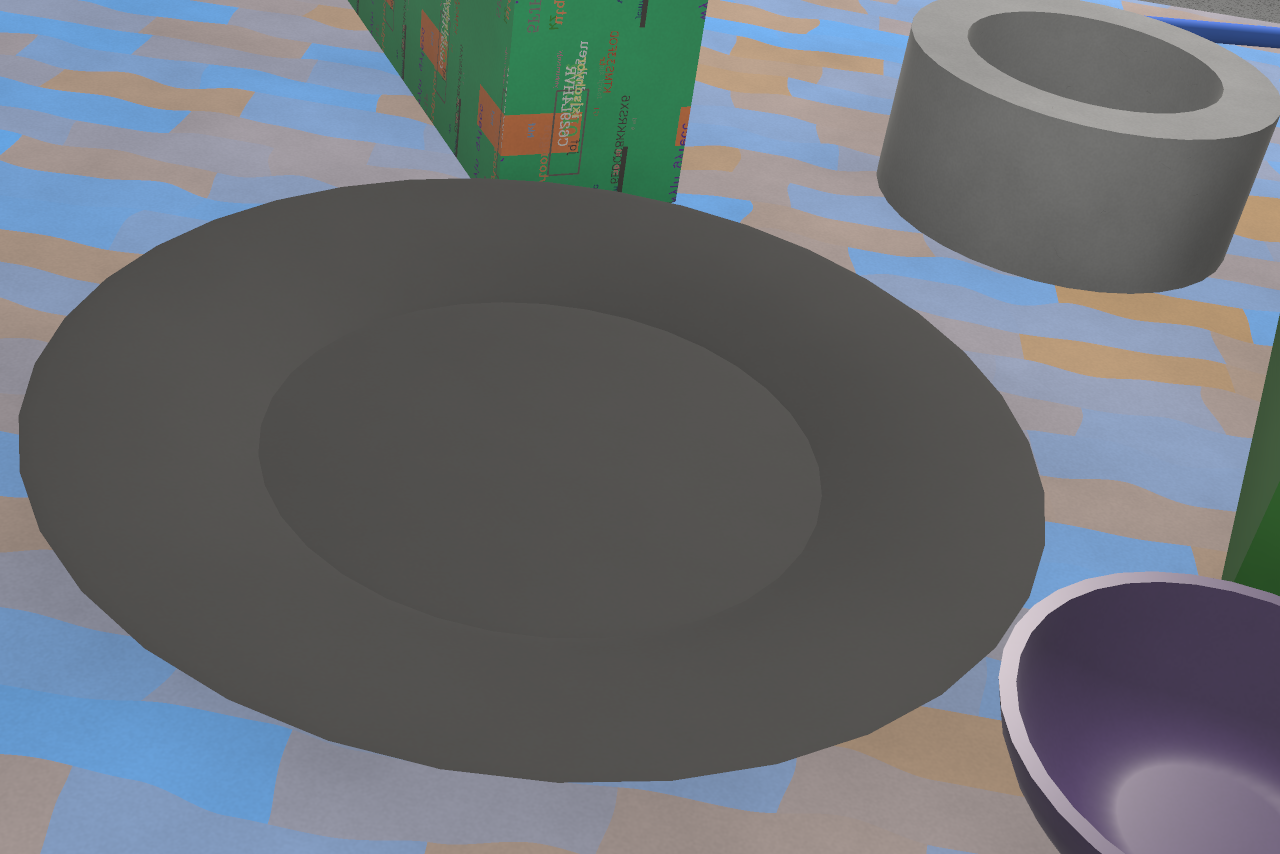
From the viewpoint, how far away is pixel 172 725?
268 mm

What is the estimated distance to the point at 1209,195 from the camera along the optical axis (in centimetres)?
43.7

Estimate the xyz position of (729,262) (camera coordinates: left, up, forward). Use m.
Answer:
(-0.023, 0.043, 0.405)

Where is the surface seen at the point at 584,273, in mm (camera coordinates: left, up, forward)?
(14, 39, 399)

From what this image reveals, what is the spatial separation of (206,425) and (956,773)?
16.6cm

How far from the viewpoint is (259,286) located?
367mm

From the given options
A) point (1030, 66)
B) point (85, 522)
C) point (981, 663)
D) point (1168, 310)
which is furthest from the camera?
point (1030, 66)

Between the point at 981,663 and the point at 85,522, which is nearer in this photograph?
the point at 85,522

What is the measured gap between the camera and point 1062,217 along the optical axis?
0.435 metres

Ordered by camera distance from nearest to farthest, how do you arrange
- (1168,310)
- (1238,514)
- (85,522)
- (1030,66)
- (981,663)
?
(85,522), (981,663), (1238,514), (1168,310), (1030,66)

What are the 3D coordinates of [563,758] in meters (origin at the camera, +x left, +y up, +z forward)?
(0.012, -0.054, 0.253)

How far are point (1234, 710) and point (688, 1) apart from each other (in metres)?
0.231

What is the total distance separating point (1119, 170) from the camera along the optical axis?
42.5 cm

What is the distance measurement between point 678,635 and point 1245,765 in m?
0.107

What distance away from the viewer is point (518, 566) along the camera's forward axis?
0.308 metres

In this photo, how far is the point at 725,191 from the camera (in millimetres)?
468

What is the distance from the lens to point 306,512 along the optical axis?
0.313m

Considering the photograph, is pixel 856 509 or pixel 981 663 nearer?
pixel 981 663

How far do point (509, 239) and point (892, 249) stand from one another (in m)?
0.117

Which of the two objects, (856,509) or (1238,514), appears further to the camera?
(1238,514)

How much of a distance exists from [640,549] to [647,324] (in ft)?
0.291

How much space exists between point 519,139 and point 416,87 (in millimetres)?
80

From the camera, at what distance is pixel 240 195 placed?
426 mm
